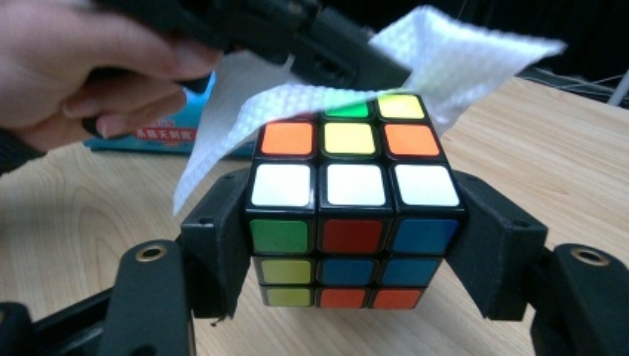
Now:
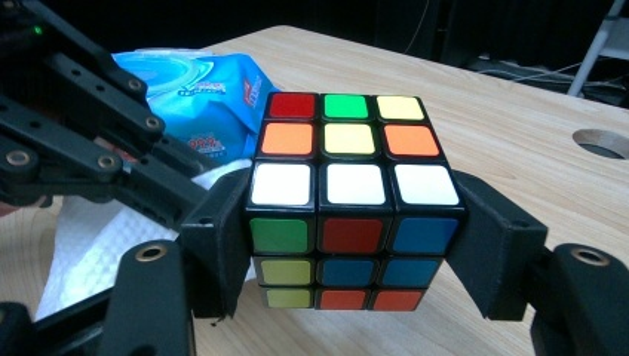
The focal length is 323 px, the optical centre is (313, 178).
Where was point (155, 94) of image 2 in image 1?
hidden
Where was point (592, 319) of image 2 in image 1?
on the gripper
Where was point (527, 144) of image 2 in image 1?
[579, 158]
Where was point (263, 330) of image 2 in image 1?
[303, 328]
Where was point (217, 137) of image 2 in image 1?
hidden
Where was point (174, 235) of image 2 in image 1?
hidden
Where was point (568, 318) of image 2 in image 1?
on the gripper
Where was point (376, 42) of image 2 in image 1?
hidden
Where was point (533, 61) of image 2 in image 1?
[569, 71]
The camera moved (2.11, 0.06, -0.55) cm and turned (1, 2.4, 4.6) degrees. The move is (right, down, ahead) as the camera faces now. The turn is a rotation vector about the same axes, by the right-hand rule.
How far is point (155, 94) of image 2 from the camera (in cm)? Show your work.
Same point in image 1: hidden, so can't triangulate
Depth: about 26.1 cm
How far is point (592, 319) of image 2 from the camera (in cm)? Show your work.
Same point in image 1: it moves with the camera, so can't triangulate
Depth: about 4.9 cm
